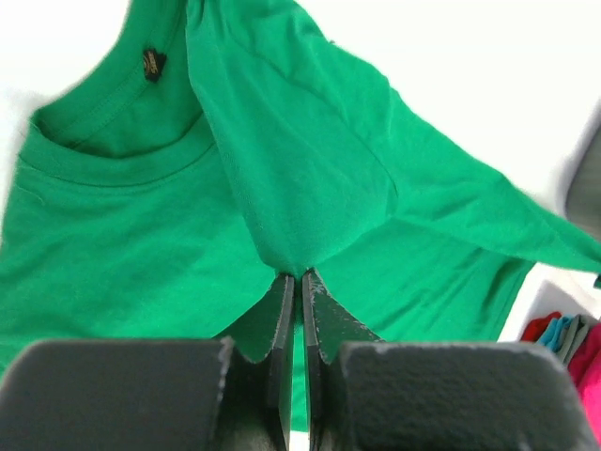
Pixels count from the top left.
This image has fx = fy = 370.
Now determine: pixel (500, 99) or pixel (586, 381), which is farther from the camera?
The more distant is pixel (586, 381).
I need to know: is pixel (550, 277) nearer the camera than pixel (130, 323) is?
nope
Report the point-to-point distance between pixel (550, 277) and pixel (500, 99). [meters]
Around 0.325 meters, point to point.
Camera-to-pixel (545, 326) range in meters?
Roughly 0.570 meters from the viewpoint.
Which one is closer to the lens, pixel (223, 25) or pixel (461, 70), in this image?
The closer one is pixel (223, 25).
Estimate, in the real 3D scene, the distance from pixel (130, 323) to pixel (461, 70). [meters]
0.369 meters or so.
